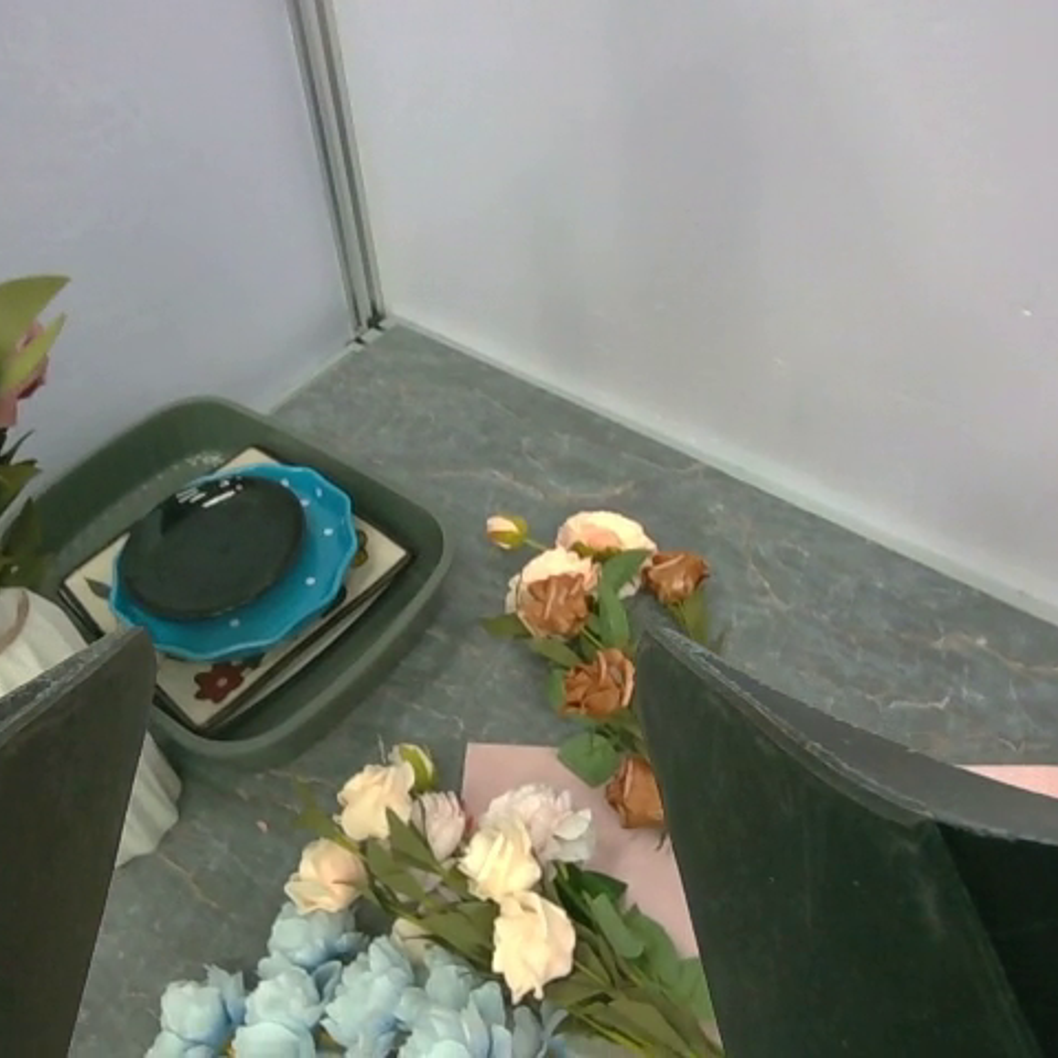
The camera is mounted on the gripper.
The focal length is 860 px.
### How far should the jaws open to grab the cream rose near (532, 946)? Roughly is fine.
roughly 4 cm

### What's the depth of the cream rose near (532, 946) in this frame? Roughly is fine.
roughly 41 cm

### Work out how far the pink paper sheet near (631, 854) is from the camera's viewpoint. Roughly is fine.
roughly 52 cm

### What is the true 3D distance from the pink paper sheet near (631, 854) to the cream rose near (532, 946)? Roughly is fine.
roughly 14 cm

